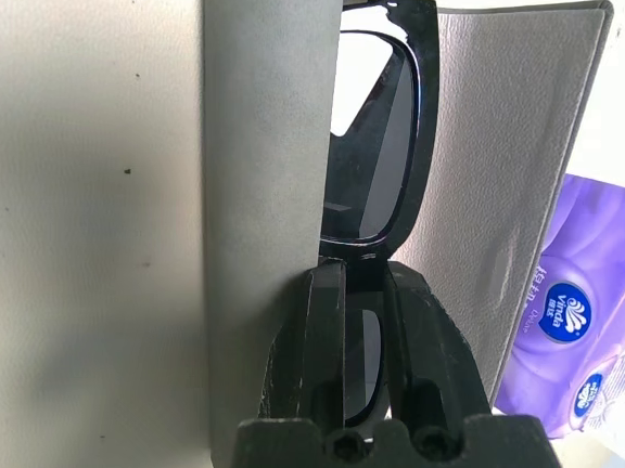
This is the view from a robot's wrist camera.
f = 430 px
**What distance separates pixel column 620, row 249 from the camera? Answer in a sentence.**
Pixel column 620, row 249 appears at a camera distance of 18.4 centimetres.

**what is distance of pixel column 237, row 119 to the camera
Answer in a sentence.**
Seen from the camera, pixel column 237, row 119 lies at a depth of 9.9 centimetres.

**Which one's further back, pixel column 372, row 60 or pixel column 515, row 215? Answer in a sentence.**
Between pixel column 515, row 215 and pixel column 372, row 60, the one that lies farther from the camera is pixel column 515, row 215.

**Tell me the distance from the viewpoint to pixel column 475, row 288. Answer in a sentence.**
The distance between the lens and pixel column 475, row 288 is 15.2 centimetres.

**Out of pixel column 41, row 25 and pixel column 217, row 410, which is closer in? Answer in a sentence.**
For pixel column 41, row 25 versus pixel column 217, row 410, closer to the camera is pixel column 41, row 25.

